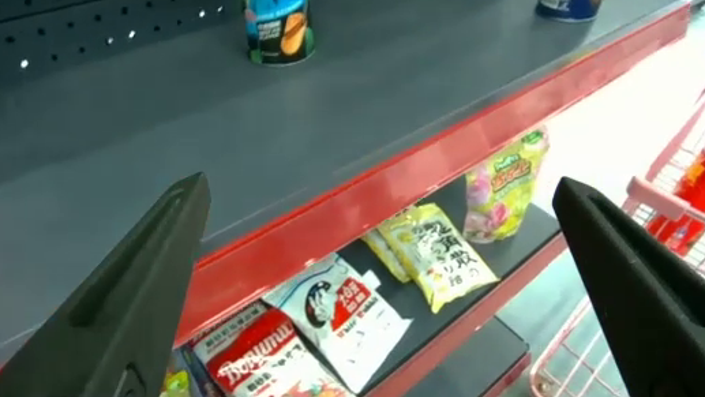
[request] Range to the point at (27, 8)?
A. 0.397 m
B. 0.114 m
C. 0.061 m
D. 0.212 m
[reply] A
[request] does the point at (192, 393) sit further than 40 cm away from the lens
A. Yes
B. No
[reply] A
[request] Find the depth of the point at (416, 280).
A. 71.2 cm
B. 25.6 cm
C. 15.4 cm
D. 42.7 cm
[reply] A
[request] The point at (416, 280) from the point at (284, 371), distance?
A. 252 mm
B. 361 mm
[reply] A
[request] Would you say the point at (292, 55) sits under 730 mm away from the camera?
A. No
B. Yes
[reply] B
